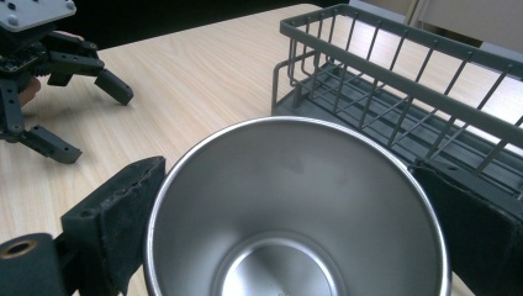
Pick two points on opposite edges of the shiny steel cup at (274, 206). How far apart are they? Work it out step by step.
True size ≈ 7.3 cm
Endpoints: (154, 206), (429, 206)
Size in the image = 429 - 154 = 275 px
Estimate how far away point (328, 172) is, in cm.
9.1
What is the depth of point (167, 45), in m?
0.430
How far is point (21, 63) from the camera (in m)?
0.228
